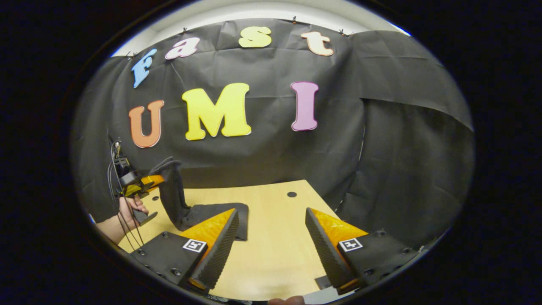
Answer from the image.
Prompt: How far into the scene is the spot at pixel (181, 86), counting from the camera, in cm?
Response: Roughly 49.6 cm

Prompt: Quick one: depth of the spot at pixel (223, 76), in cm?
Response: Roughly 54.0 cm

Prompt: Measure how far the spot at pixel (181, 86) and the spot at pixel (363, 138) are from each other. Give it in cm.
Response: Roughly 117.1 cm

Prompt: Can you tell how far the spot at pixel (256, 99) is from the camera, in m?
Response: Roughly 0.618 m

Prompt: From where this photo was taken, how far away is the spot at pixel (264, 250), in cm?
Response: Roughly 36.5 cm

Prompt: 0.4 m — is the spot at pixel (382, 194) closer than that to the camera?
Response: No

